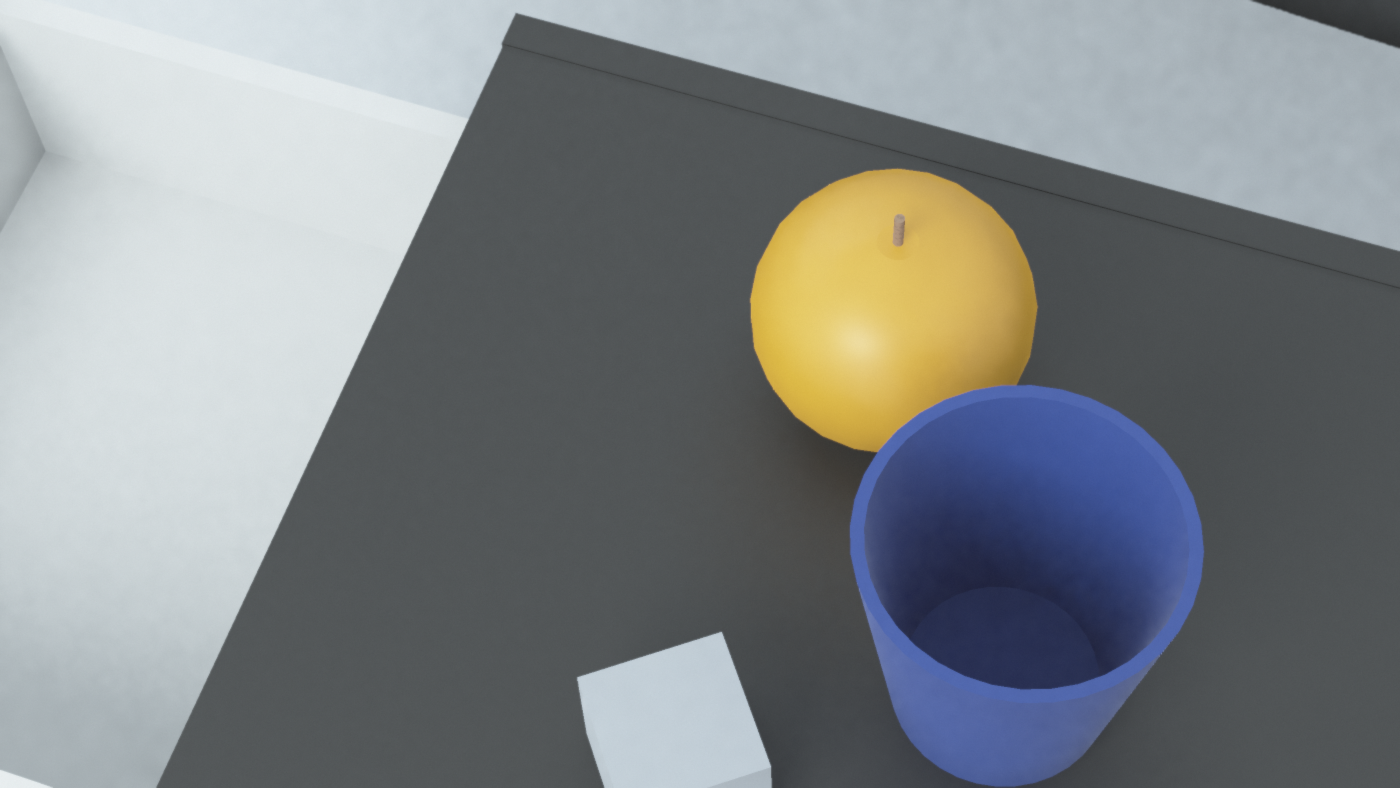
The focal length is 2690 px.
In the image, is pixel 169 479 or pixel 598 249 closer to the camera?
pixel 598 249

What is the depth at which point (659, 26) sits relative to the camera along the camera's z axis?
114.1 cm

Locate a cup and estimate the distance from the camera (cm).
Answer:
[1020,575], 64.0 cm

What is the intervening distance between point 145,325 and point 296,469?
2.75 inches

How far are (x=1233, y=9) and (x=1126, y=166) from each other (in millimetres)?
94

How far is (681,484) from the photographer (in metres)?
0.665

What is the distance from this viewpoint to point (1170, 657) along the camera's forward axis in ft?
2.099

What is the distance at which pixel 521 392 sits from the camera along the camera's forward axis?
2.228 feet

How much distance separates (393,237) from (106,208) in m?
0.093

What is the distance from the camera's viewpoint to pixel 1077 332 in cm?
68.3

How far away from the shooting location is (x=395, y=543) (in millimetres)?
660

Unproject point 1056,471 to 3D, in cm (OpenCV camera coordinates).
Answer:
(8.0, 1.7, 60.4)

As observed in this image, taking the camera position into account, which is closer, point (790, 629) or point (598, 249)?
point (790, 629)

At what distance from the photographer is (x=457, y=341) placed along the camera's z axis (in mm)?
687

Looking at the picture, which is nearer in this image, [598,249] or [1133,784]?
[1133,784]

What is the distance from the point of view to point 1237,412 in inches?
26.42

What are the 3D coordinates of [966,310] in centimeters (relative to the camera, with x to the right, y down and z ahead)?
(6.1, -1.9, 62.0)

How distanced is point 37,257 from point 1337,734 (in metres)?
0.421
